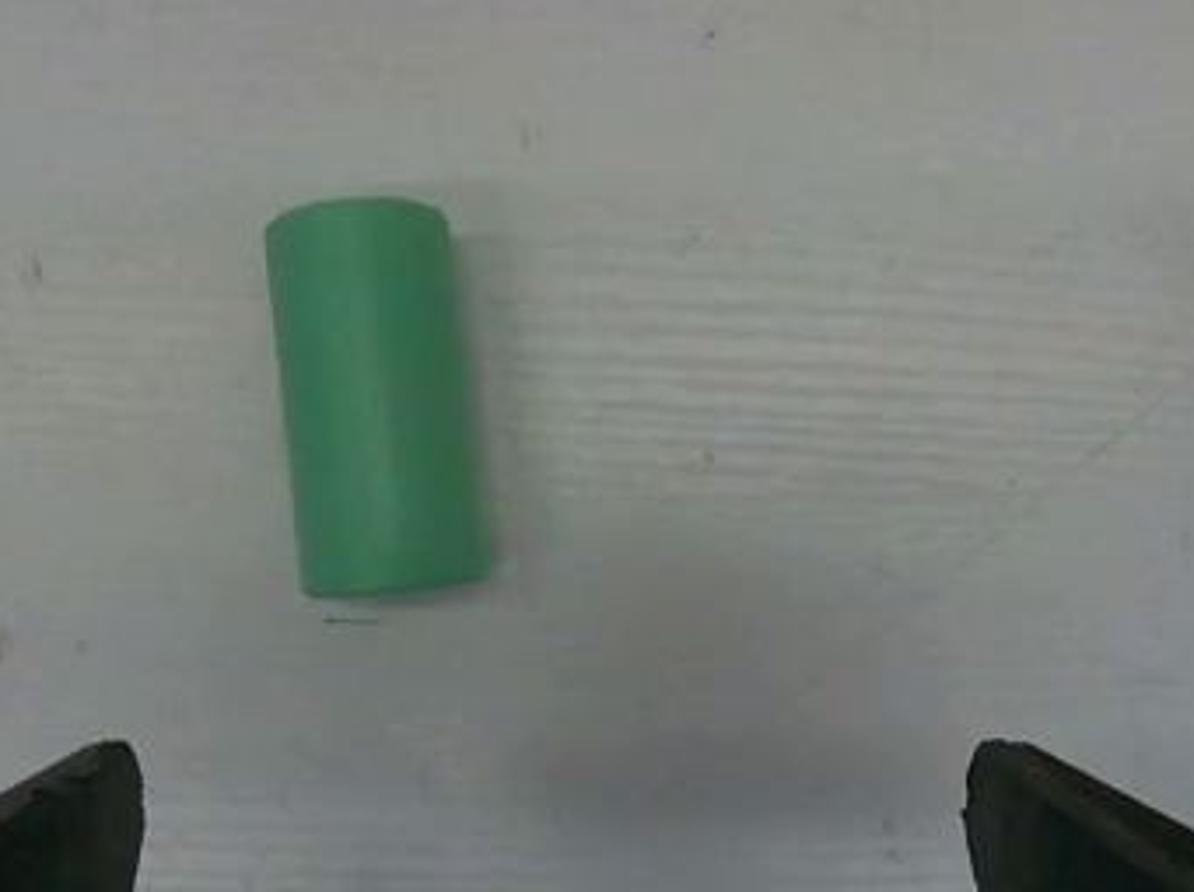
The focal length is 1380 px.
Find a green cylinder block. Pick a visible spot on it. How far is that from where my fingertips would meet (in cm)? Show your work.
Where the fingertips would meet: pixel (561, 744), depth ≈ 14.9 cm
Green cylinder block: pixel (372, 397), depth ≈ 20.5 cm
Forward = object depth − fingertip depth = 20.5 − 14.9 = 5.6 cm
Right of the fingertips ≈ -2.9 cm
Down from the fingertips ≈ -4.5 cm
Distance = √(forward² + right² + down²) = √(5.6² + (-2.9)² + (-4.5)²) = 7.7 cm
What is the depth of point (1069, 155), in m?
0.22
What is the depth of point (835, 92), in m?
0.22
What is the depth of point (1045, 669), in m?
0.22
